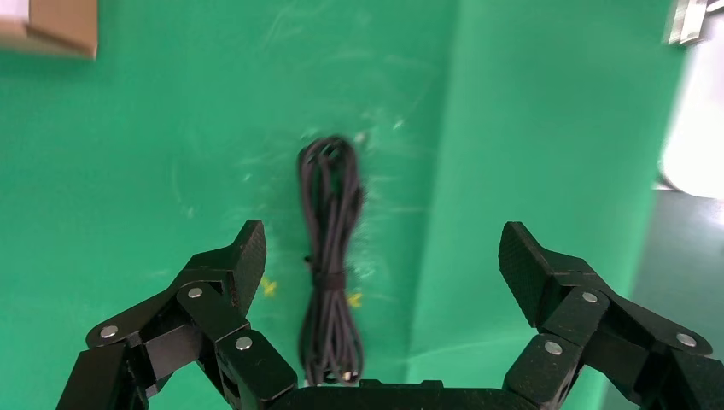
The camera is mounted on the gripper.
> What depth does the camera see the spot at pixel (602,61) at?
9.6 inches
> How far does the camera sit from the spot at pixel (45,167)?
10.5 inches
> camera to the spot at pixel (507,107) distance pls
9.8 inches
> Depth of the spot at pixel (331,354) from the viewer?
10.4 inches
